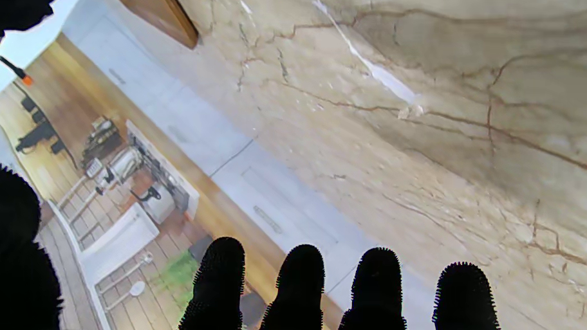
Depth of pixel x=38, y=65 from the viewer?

Looks like 1.074m.

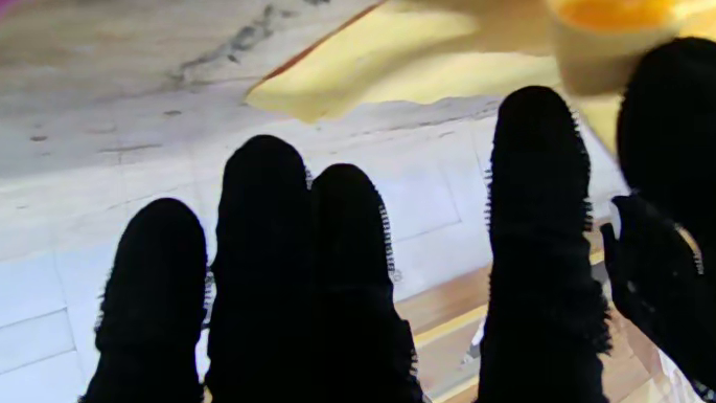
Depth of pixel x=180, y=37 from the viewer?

Looks like 0.088m.

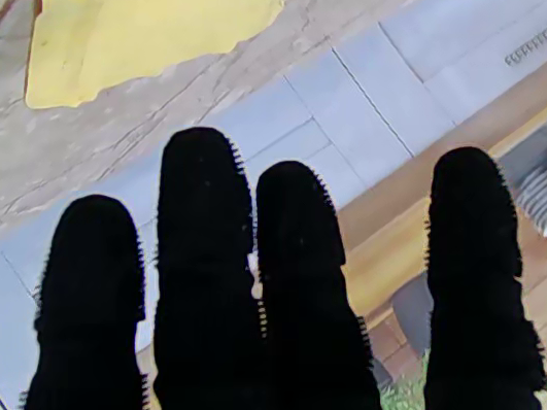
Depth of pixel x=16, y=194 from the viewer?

Looks like 0.347m.

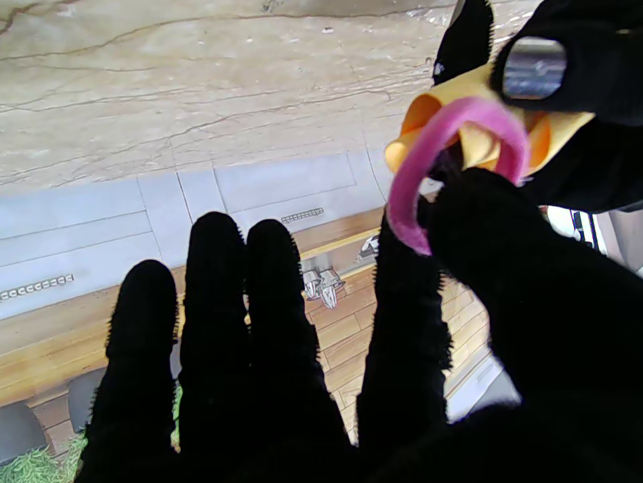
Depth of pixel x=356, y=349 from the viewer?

Looks like 0.552m.

